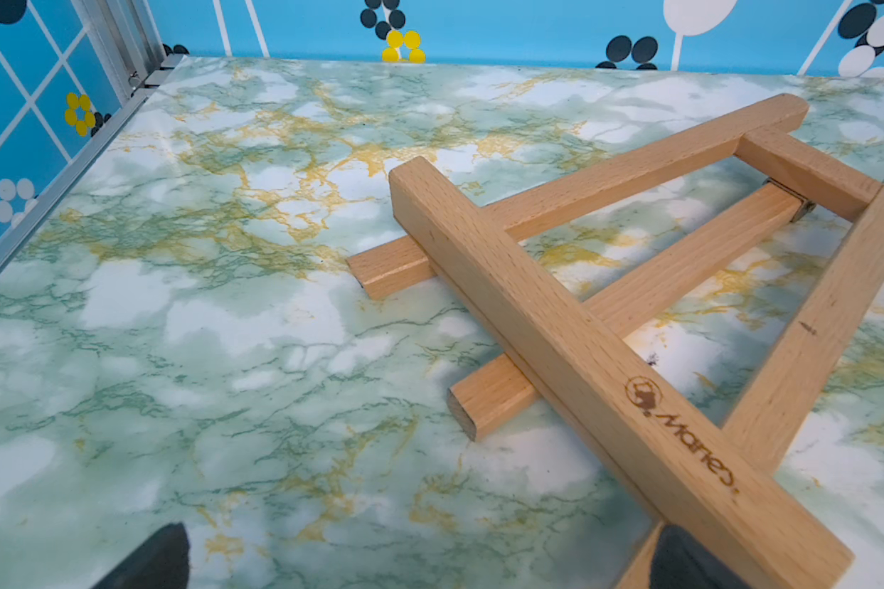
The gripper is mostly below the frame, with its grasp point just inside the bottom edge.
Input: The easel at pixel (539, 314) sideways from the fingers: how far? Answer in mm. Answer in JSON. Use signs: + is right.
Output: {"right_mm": 46}
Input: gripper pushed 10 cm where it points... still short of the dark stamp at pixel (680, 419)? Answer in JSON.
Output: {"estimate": false}
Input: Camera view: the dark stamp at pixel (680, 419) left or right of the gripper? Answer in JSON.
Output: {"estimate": "right"}
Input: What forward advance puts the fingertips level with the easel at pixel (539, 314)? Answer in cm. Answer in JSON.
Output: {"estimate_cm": 8.4}
